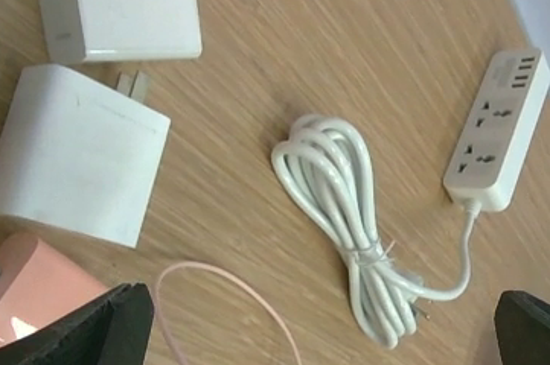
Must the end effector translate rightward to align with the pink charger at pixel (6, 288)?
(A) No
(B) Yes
A
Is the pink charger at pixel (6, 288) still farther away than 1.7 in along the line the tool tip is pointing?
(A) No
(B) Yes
A
